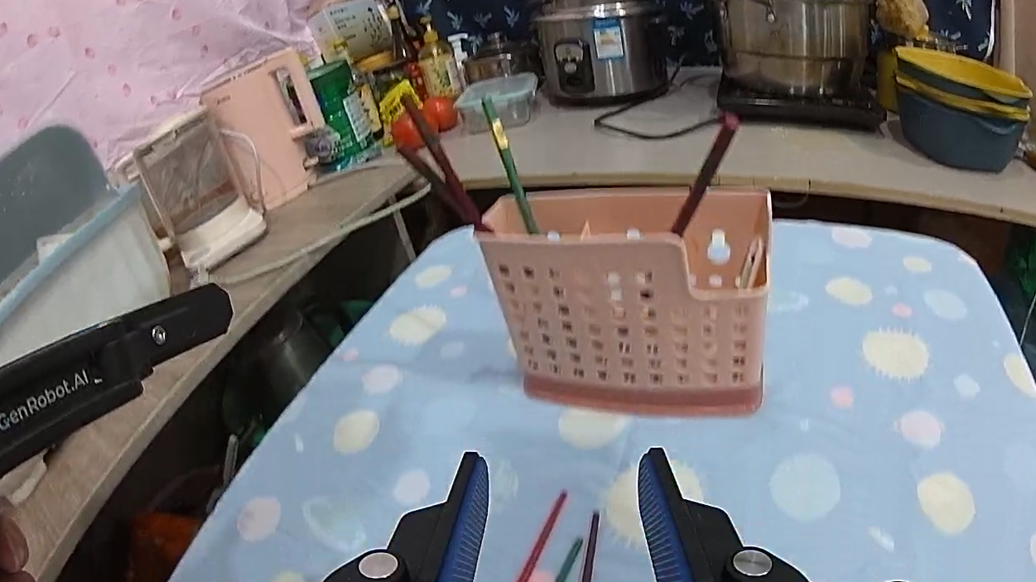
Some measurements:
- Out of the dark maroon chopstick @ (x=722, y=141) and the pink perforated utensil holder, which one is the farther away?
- The pink perforated utensil holder, by depth.
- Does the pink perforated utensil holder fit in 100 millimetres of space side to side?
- No.
